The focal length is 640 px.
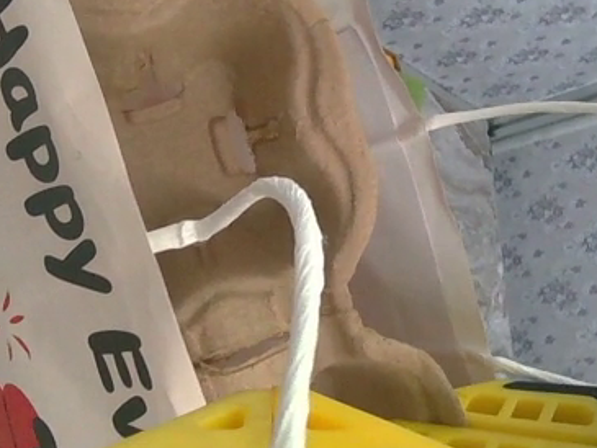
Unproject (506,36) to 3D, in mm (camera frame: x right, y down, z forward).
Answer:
(242, -219, 750)

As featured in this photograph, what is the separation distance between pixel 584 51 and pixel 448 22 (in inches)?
7.51

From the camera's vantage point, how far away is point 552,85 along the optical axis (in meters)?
0.866

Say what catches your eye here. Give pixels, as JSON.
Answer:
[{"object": "white handle", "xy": [306, 283]}]

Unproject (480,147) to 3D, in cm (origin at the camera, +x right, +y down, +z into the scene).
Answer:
(24.2, -10.3, 87.1)

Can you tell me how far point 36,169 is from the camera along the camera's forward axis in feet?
0.452

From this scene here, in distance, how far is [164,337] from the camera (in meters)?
0.129

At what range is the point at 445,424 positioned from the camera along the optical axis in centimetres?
19.0

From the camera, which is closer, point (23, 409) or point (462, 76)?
point (23, 409)

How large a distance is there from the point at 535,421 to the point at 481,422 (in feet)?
0.047

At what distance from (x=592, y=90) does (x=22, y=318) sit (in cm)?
86.6

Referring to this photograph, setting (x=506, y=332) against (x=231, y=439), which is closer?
(x=231, y=439)

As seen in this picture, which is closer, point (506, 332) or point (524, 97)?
point (506, 332)

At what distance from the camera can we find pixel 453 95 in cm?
86.9

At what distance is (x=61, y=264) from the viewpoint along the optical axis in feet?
0.461

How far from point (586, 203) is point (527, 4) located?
0.307m

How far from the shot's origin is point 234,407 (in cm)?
8.4

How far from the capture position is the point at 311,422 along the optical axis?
0.082 metres
